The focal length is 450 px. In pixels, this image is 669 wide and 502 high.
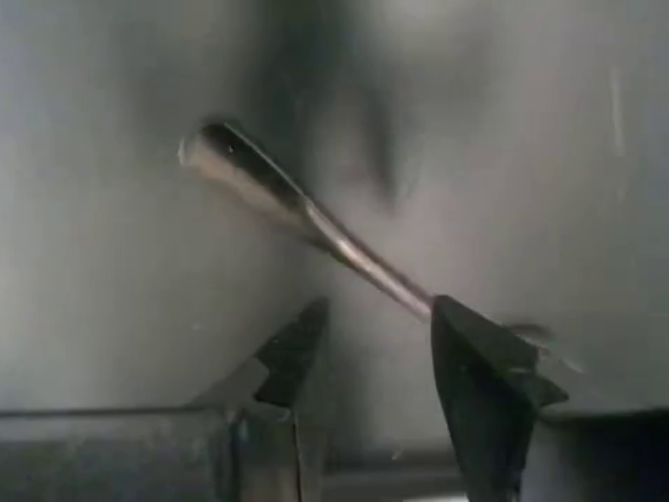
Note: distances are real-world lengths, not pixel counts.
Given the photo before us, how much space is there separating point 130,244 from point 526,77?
117mm

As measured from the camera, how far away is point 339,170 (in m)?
0.123

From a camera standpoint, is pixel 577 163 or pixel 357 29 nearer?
pixel 357 29

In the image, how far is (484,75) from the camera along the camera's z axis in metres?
0.113

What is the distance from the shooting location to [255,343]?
155mm

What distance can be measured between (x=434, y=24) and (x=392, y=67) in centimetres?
1.3

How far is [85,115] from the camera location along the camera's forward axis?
0.110m

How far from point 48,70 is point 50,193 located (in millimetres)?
32

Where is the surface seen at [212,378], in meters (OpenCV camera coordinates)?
(-0.044, 0.046, 0.163)

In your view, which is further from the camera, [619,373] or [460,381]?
[619,373]

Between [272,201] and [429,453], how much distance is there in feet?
0.455

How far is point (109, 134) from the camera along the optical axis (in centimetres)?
11.3

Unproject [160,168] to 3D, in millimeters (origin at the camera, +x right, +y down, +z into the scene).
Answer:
(-46, -22, 119)

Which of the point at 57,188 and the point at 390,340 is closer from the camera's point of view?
the point at 57,188

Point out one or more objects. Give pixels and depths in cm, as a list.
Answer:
- black utensil [307,216]: 13.1 cm

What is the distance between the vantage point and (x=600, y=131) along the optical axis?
123mm

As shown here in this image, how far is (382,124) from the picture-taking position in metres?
0.117

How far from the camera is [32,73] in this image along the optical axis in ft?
0.342
